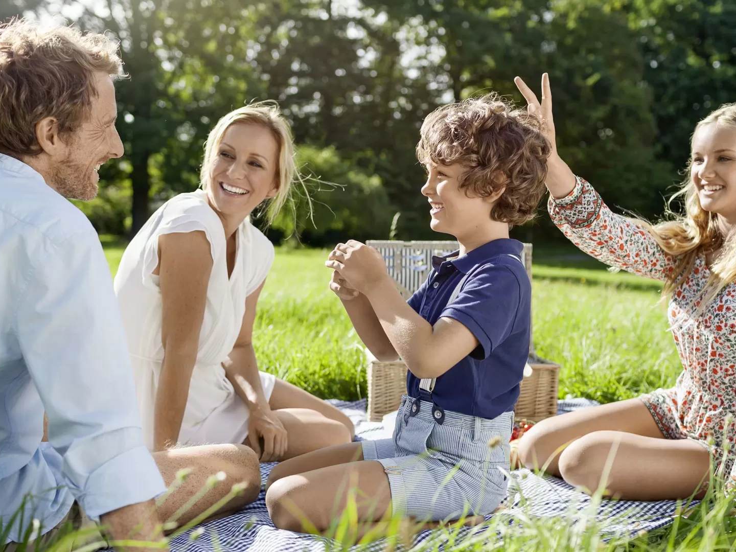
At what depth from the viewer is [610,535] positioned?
213cm

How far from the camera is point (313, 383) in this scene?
4.62 meters

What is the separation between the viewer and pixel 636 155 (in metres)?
26.1

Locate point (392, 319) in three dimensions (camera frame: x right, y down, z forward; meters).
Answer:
(0.07, 0.12, 2.06)

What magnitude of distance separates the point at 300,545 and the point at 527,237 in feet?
74.5

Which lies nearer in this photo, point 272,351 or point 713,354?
point 713,354

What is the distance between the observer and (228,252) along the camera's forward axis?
3.15 metres

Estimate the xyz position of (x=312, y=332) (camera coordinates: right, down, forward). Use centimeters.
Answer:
(-39, 40, 532)

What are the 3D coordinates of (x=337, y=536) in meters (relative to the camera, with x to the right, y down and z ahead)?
(-0.08, 0.66, 1.91)

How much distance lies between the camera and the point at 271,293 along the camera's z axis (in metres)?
7.29

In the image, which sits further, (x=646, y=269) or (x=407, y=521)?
(x=646, y=269)

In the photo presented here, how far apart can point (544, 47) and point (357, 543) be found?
26252 millimetres

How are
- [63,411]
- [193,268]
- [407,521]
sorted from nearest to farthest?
[63,411] < [407,521] < [193,268]

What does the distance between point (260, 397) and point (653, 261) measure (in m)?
1.71

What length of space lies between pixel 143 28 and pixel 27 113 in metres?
24.6

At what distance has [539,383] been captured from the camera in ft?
13.2

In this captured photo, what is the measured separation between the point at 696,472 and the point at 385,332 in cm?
134

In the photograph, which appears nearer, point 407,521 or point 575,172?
point 407,521

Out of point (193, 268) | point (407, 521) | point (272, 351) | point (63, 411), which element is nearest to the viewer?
point (63, 411)

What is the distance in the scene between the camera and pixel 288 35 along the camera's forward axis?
26.1 m

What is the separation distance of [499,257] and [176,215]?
123cm

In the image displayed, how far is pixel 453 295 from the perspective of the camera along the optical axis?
87.3 inches

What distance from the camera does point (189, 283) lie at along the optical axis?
274 centimetres
